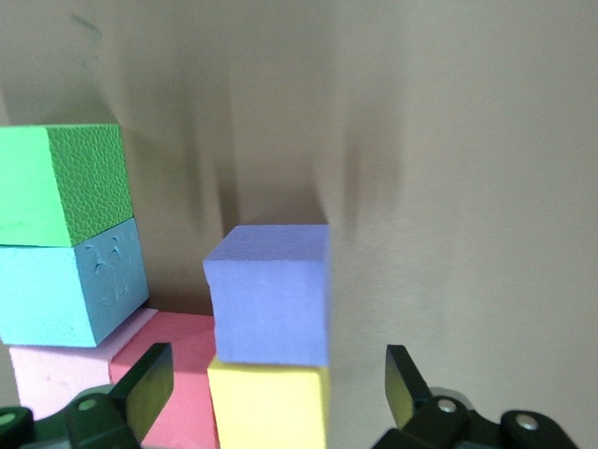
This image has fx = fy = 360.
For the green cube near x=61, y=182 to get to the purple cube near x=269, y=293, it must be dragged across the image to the right.
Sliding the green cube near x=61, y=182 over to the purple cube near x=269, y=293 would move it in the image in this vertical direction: down.
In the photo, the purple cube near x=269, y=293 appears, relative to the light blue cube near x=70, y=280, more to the right.
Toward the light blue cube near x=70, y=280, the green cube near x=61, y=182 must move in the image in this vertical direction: down.
